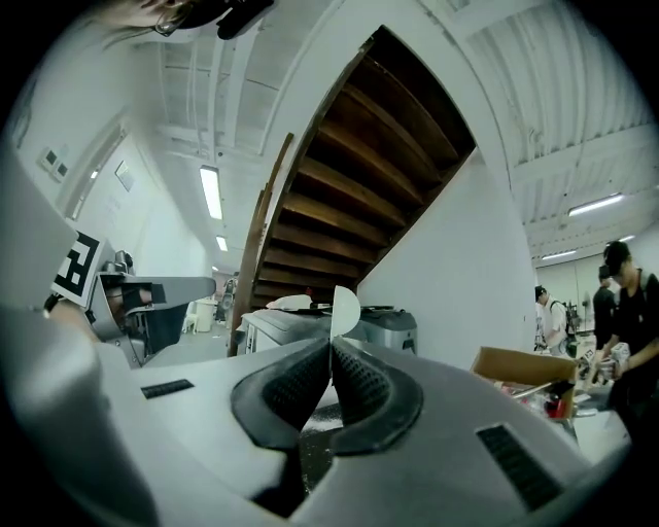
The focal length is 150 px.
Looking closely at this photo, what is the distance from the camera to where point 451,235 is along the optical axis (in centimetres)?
116.0

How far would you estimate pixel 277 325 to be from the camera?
0.58 meters

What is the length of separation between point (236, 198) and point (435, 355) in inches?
128.26

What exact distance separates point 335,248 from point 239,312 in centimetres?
114.9

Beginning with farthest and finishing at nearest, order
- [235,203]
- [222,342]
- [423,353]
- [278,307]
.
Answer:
[222,342] > [235,203] > [423,353] > [278,307]

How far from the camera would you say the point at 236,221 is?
296.8cm

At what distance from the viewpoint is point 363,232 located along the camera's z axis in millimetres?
1451

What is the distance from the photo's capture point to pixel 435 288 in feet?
4.01

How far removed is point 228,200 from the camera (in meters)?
2.23

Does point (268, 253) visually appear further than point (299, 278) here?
No

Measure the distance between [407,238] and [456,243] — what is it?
19.77 inches

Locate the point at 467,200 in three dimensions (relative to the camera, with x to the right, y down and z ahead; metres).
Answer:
(1.190, -0.543, 1.049)

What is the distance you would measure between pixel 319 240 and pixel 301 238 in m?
0.18

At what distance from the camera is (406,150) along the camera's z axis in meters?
0.95

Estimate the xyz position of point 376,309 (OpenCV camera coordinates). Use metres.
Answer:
(0.353, 0.377, 1.186)

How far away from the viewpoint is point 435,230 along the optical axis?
128.8cm

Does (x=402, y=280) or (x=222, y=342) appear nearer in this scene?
(x=402, y=280)

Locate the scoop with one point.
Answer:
[346,308]
